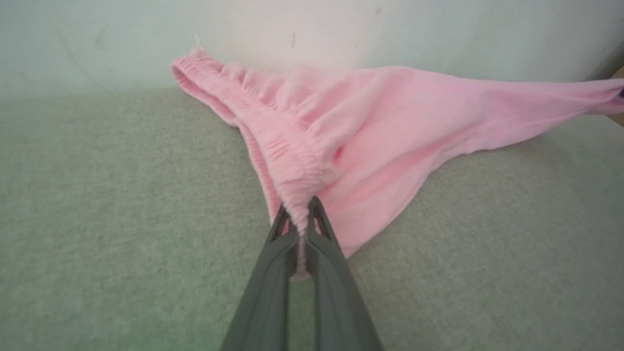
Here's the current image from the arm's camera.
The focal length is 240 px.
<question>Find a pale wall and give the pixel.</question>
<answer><439, 30></answer>
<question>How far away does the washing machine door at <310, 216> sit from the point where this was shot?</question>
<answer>I don't see the washing machine door anywhere in the frame.</answer>
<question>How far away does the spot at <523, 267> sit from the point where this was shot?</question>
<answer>Close to 14.0 cm.</answer>
